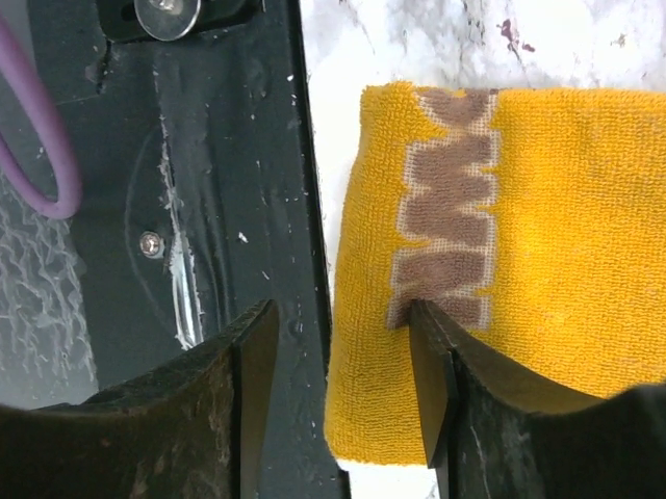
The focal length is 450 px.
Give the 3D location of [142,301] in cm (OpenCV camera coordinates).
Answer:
(-8.9, 2.5, 21.7)

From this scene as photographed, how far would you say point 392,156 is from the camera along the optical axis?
137 mm

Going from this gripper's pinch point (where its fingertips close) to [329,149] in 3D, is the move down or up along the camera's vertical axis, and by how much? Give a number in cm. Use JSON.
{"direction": "up", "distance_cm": 5.8}

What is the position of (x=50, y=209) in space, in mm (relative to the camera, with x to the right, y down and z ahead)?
(-130, -18, 216)

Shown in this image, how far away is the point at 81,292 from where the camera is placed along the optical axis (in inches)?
9.02

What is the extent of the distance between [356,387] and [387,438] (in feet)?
0.07

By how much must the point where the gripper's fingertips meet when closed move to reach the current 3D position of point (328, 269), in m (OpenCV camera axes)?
(-0.006, -0.011, 0.035)

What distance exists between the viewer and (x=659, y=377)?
0.13m

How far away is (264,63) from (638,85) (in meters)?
0.13

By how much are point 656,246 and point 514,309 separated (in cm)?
4.6

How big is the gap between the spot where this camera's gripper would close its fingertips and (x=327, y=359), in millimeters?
51

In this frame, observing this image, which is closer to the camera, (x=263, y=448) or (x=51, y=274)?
(x=263, y=448)

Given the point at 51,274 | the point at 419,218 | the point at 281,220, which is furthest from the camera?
the point at 51,274

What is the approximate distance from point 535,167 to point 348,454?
11.5 cm

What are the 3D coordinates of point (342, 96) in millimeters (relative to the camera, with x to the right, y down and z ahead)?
(4, -58, 171)

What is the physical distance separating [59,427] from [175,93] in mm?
176

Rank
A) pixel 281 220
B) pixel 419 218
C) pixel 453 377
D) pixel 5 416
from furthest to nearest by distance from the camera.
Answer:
pixel 281 220
pixel 419 218
pixel 453 377
pixel 5 416

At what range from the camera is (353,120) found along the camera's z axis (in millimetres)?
171

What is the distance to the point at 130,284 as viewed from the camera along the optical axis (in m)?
0.22

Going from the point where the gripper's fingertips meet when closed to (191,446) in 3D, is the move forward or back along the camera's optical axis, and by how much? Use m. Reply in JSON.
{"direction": "back", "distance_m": 0.077}

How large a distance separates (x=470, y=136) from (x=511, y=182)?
20 mm

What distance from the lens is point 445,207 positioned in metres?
0.14

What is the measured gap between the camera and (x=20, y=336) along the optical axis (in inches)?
9.80

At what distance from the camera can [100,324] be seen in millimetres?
228

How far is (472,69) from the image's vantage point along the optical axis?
154 millimetres

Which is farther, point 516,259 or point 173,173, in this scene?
point 173,173

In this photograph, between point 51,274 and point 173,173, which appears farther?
point 51,274
